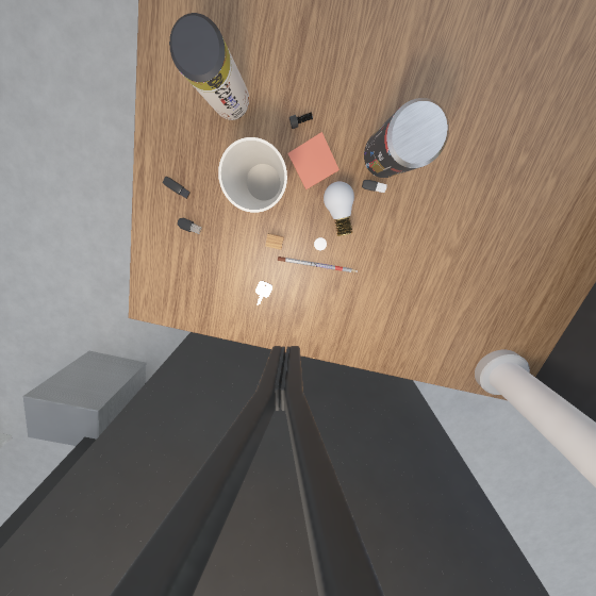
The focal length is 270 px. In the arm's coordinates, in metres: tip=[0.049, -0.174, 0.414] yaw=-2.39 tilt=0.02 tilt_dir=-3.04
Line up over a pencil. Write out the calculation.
Pencil: pixel (315, 264)
Spot straight below the gripper: (297, 244)
Gap right in the image ≈ 0.029 m
Gap up in the image ≈ -0.033 m
Image right, in the arm's axes = (cos(yaw), sin(yaw)) = (cos(-2.39), sin(-2.39)) = (-0.731, -0.683)
Image up, in the arm's axes = (-sin(yaw), cos(yaw)) = (0.683, -0.731)
Move = gap right × image right + gap up × image up = 0.029 × (-0.731, -0.683) + (-0.033) × (0.683, -0.731) = (-0.044, 0.004) m
Target = tip + move = (0.049, -0.174) + (-0.044, 0.004) = (0.005, -0.170) m
Length of the move = √((-0.044)² + 0.004²) = 0.044 m
Already lined up (within 0.02 m)? 0.044 ≥ 0.02, so no
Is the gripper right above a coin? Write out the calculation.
Coin: pixel (320, 244)
Spot straight below the gripper: (297, 244)
Gap right in the image ≈ 0.038 m
Gap up in the image ≈ 0.000 m
Image right, in the arm's axes = (cos(yaw), sin(yaw)) = (cos(-2.39), sin(-2.39)) = (-0.731, -0.683)
Image up, in the arm's axes = (-sin(yaw), cos(yaw)) = (0.683, -0.731)
Move = gap right × image right + gap up × image up = 0.038 × (-0.731, -0.683) + 0.000 × (0.683, -0.731) = (-0.028, -0.026) m
Target = tip + move = (0.049, -0.174) + (-0.028, -0.026) = (0.021, -0.200) m
Length of the move = √((-0.028)² + (-0.026)²) = 0.038 m
Lined up (within 0.02 m)? 0.038 ≥ 0.02, so no
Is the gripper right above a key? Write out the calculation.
Key: pixel (263, 290)
Spot straight below the gripper: (297, 244)
Gap right in the image ≈ -0.062 m
Gap up in the image ≈ -0.076 m
Image right, in the arm's axes = (cos(yaw), sin(yaw)) = (cos(-2.39), sin(-2.39)) = (-0.731, -0.683)
Image up, in the arm's axes = (-sin(yaw), cos(yaw)) = (0.683, -0.731)
Move = gap right × image right + gap up × image up = -0.062 × (-0.731, -0.683) + (-0.076) × (0.683, -0.731) = (-0.007, 0.098) m
Target = tip + move = (0.049, -0.174) + (-0.007, 0.098) = (0.042, -0.076) m
Length of the move = √((-0.007)² + 0.098²) = 0.098 m
Lined up (within 0.02 m)? 0.098 ≥ 0.02, so no
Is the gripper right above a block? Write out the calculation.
Block: pixel (275, 241)
Spot straight below the gripper: (297, 244)
Gap right in the image ≈ -0.036 m
Gap up in the image ≈ 0.009 m
Image right, in the arm's axes = (cos(yaw), sin(yaw)) = (cos(-2.39), sin(-2.39)) = (-0.731, -0.683)
Image up, in the arm's axes = (-sin(yaw), cos(yaw)) = (0.683, -0.731)
Move = gap right × image right + gap up × image up = -0.036 × (-0.731, -0.683) + 0.009 × (0.683, -0.731) = (0.032, 0.018) m
Target = tip + move = (0.049, -0.174) + (0.032, 0.018) = (0.081, -0.156) m
Length of the move = √(0.032² + 0.018²) = 0.037 m
Lined up (within 0.02 m)? 0.037 ≥ 0.02, so no
